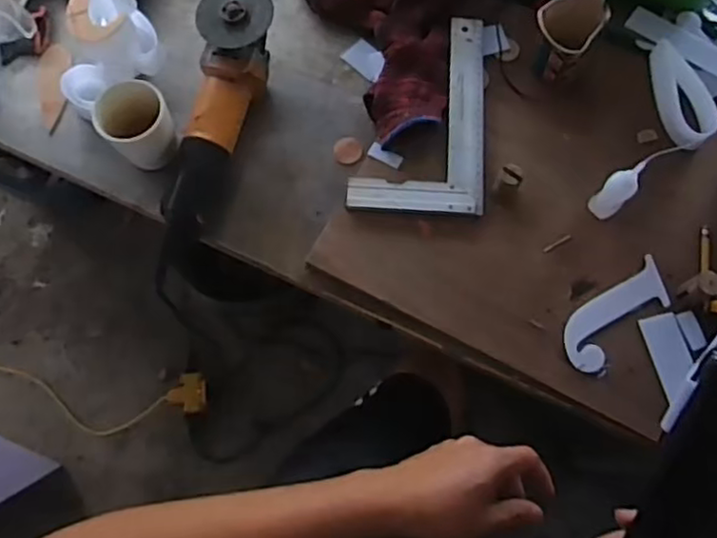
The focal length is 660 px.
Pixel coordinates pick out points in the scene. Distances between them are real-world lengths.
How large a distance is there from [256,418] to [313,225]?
79.5 cm

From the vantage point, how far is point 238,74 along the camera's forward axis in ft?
2.337

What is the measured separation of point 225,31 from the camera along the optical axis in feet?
2.334

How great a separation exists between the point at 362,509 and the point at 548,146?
43.2cm

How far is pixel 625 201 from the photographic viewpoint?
0.692 m

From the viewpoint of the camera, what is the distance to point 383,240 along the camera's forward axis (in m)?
0.713

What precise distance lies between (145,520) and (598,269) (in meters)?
0.500

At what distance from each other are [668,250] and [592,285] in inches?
3.98

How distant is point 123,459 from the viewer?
1370mm

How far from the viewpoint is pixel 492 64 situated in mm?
756

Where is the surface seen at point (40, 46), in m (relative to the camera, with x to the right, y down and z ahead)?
(-0.386, -0.275, 0.793)

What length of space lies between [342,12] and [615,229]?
0.418m

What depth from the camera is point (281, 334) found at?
1435 mm

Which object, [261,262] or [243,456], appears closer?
[261,262]

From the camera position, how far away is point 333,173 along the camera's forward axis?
75.2 cm

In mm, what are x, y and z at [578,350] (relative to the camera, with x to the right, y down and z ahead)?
(225, 80, 672)

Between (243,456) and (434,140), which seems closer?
(434,140)

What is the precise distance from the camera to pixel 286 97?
2.552 ft

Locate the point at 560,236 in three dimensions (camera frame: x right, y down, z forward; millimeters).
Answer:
(222, -38, 708)

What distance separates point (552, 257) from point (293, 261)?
28.2 centimetres
